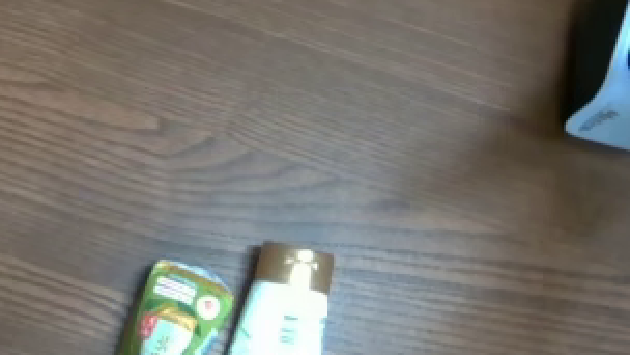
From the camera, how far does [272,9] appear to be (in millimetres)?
507

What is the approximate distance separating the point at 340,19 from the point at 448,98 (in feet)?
0.33

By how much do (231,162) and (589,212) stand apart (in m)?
0.27

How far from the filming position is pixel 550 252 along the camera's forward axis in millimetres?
516

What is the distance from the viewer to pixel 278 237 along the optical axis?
0.47m

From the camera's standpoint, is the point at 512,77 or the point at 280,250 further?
the point at 512,77

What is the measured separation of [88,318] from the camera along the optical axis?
0.42 m

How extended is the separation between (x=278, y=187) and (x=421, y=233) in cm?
10.7

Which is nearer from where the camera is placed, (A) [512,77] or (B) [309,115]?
(B) [309,115]

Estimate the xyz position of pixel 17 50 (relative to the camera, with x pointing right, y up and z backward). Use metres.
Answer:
(-0.208, 0.089, -0.449)

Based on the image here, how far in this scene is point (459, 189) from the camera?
0.51 meters

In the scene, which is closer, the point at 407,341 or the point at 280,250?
the point at 280,250

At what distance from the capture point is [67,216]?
43.0 centimetres

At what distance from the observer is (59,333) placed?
1.350 feet

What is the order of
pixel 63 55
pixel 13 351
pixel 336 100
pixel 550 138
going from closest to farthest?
1. pixel 13 351
2. pixel 63 55
3. pixel 336 100
4. pixel 550 138

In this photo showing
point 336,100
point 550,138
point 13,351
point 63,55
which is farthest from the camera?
point 550,138

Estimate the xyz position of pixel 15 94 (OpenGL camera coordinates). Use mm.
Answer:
(-206, 57, -441)

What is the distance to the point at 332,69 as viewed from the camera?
50.7 cm

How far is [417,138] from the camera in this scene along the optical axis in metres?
0.51

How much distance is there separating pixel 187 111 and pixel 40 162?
0.353 ft

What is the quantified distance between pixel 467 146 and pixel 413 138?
42 mm

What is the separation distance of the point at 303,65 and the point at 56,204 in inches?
8.01

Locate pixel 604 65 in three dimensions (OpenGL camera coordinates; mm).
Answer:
(198, 77, -503)
